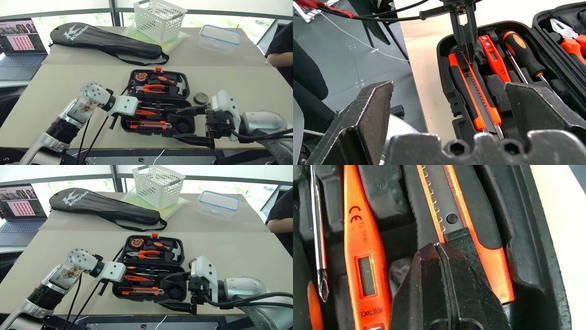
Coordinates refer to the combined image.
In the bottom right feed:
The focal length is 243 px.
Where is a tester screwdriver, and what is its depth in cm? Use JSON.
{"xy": [363, 276], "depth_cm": 10.4}
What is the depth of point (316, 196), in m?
0.119
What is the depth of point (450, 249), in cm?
9.4
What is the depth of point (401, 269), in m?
0.106
